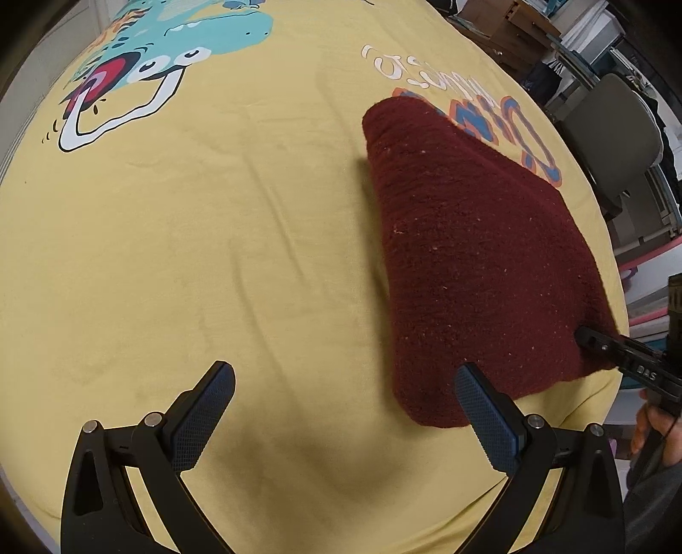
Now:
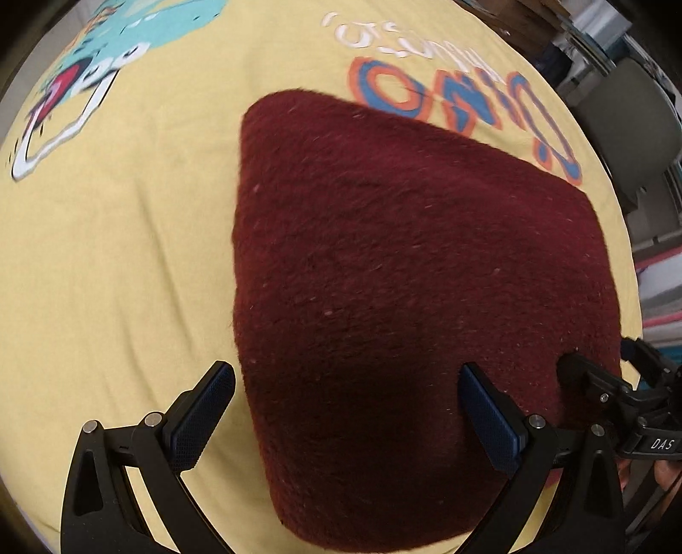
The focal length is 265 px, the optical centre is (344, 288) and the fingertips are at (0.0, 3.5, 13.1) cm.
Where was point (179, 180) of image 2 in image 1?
[285, 160]
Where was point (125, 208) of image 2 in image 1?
[236, 173]
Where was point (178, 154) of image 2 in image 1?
[278, 141]
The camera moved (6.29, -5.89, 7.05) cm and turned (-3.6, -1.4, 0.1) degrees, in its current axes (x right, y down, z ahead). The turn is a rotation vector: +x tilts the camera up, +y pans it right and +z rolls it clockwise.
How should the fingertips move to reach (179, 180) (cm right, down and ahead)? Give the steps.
In image 1: (285, 160)
Lens distortion: too large to triangulate
Estimated depth ≈ 14.3 cm
Right of the camera ≈ -11.2 cm
Down from the camera ≈ -7.3 cm
Offset = (right, down, depth) − fingertips = (-11.2, -7.3, 14.3) − (0.0, 3.5, 13.1) = (-11.2, -10.8, 1.2) cm
Between the fingers? no
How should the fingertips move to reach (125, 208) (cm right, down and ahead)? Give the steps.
In image 1: (236, 173)
Lens distortion: too large to triangulate
Estimated depth ≈ 13.3 cm
Right of the camera ≈ -15.4 cm
Down from the camera ≈ -5.7 cm
Offset = (right, down, depth) − fingertips = (-15.4, -5.7, 13.3) − (0.0, 3.5, 13.1) = (-15.4, -9.2, 0.2) cm
Between the fingers? no
